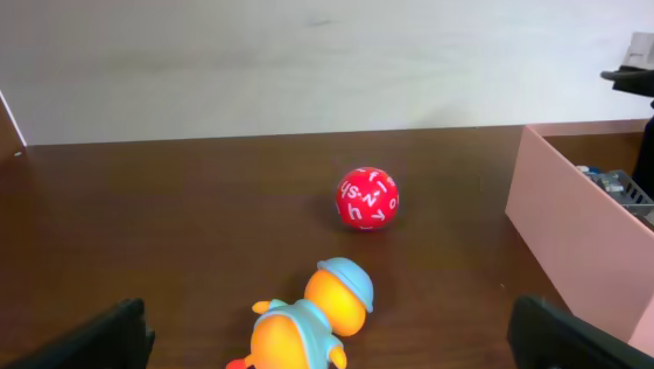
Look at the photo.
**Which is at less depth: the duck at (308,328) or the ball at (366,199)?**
the duck

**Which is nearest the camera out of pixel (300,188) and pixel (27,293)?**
pixel (27,293)

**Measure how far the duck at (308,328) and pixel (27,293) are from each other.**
290mm

